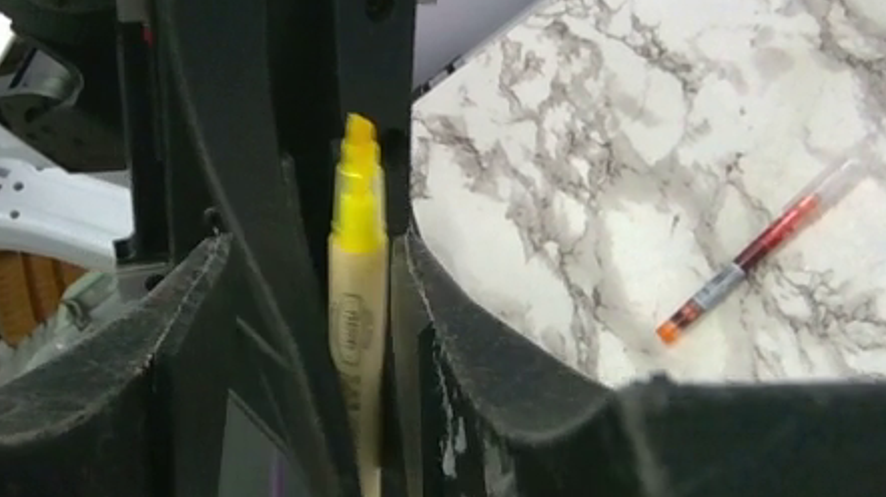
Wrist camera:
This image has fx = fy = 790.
Q: So how far away from us is the yellow pen seen at column 355, row 245 in this picture? Give it in mm. No need to be exact. Digits only.
A: 148
Q: Which of the red pen seen at column 842, row 175 and the yellow cap seen at column 361, row 203 sits nearer to my fingertips?
A: yellow cap
